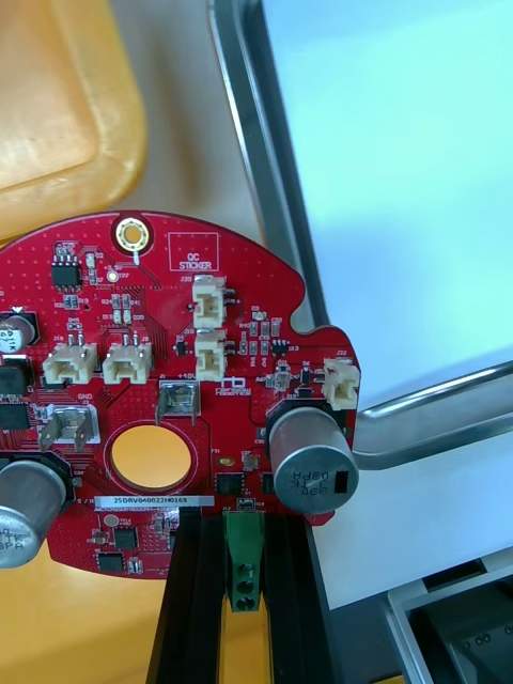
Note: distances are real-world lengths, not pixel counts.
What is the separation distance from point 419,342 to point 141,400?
7.44 inches

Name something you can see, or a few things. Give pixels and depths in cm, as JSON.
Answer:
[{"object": "circuit board", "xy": [181, 406], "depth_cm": 9.4}]

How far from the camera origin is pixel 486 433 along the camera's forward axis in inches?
8.89

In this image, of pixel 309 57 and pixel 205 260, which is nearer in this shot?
pixel 205 260

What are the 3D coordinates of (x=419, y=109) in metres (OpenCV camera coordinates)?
(0.084, -0.107, 0.201)

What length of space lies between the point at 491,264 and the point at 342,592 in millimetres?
237

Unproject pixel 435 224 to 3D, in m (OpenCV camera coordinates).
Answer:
(0.099, -0.056, 0.219)

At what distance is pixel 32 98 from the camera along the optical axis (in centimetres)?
18.1

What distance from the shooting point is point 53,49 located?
0.581 ft

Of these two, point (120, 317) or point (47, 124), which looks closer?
point (120, 317)

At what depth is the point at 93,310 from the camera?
87 mm

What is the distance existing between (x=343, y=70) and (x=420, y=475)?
23.6 centimetres

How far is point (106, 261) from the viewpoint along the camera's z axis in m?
0.084

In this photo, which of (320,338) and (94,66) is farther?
(94,66)

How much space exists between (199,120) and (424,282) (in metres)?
0.143

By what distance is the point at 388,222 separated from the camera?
21.5 centimetres

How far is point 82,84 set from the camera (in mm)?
128

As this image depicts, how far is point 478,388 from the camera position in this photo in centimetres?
24.2
